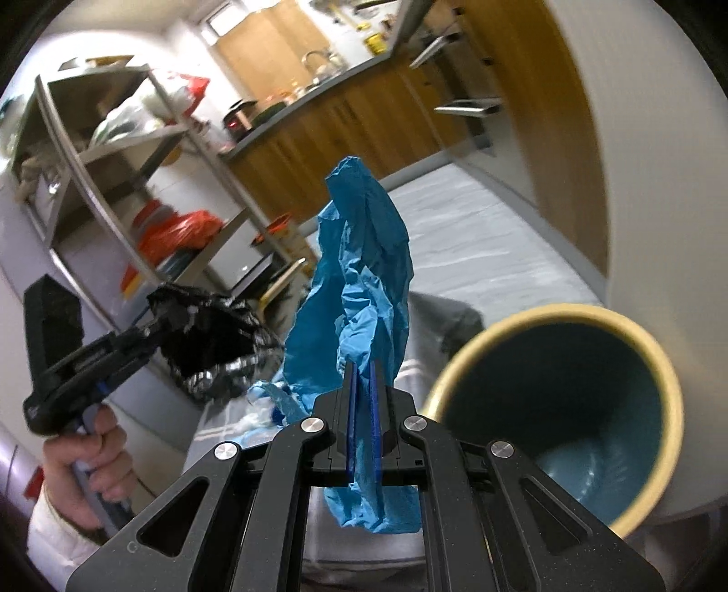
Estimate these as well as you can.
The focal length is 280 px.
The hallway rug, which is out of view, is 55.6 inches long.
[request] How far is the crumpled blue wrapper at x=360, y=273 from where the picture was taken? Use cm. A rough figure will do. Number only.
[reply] 16
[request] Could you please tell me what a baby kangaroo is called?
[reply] A baby kangaroo is called a joey.
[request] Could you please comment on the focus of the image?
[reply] Foreground fairly sharp, background slightly blurry.
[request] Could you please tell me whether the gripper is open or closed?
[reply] The gripper is nearly closed, with only a narrow gap between its fingers.
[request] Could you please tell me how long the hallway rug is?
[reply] The hallway rug is 55.6 inches long.
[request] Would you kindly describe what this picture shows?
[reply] A black gripper is at a crumpled blue sheet beside an open round bin, with a hand holding another black device on the left and a kitchen with wooden cabinets and metal shelves behind.
